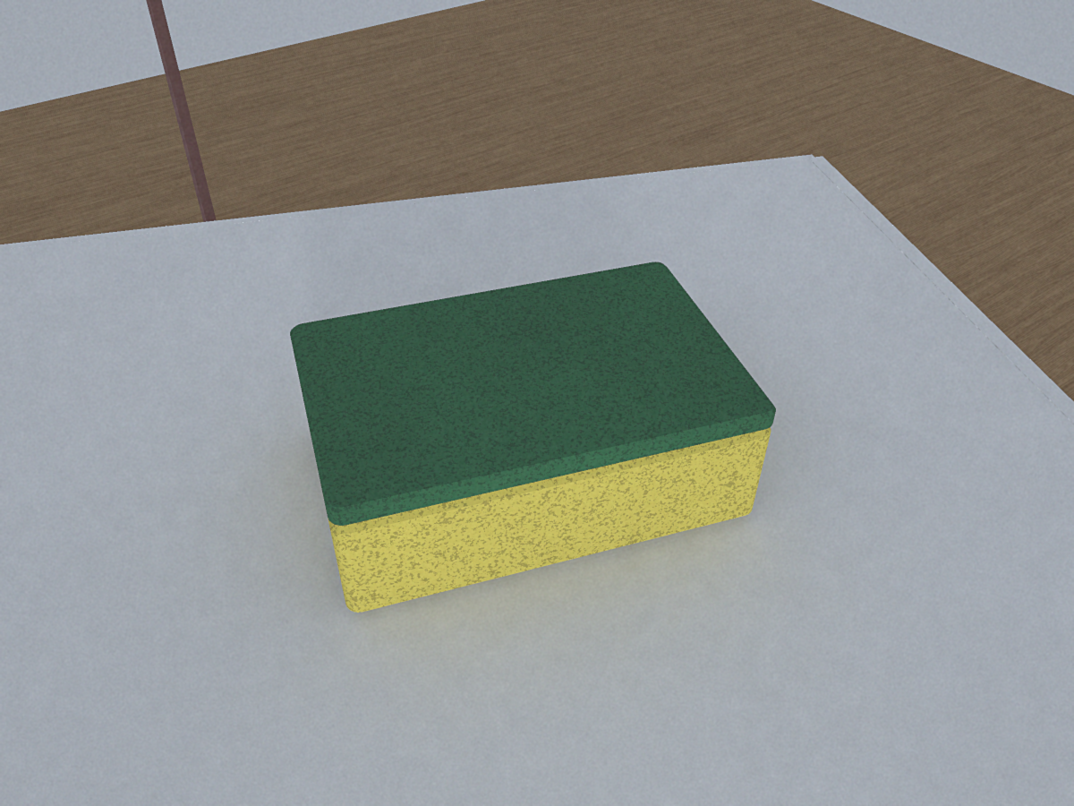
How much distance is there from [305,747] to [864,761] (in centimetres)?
12.4

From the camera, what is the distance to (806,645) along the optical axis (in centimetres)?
22.8

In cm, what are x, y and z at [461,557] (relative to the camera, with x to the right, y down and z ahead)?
(-1.9, 3.8, 23.0)

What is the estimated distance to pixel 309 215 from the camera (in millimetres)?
380

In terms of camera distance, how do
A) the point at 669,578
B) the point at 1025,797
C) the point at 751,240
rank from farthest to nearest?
the point at 751,240 → the point at 669,578 → the point at 1025,797

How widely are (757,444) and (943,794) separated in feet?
0.29

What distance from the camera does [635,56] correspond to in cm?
464.8

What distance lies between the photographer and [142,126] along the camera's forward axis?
4.00m

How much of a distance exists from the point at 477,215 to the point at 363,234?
0.154ft

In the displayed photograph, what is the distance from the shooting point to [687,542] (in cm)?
25.2

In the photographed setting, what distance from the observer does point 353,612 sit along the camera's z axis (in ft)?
0.77

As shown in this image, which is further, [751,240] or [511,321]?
[751,240]

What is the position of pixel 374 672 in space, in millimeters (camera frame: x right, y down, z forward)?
(-39, 64, 222)

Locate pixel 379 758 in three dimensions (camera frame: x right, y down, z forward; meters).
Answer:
(-0.035, 0.078, 0.205)

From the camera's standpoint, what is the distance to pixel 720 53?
4695 mm

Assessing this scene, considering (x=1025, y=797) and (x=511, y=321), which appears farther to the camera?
(x=511, y=321)

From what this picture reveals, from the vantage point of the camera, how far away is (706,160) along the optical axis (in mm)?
3819

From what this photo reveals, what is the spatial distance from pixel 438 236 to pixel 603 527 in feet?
0.56

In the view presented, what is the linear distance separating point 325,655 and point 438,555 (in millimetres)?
36

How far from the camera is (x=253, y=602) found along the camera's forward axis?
0.24 m

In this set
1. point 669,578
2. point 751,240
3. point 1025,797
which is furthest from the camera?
point 751,240

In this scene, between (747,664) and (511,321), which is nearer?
(747,664)

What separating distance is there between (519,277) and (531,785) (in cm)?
19.6
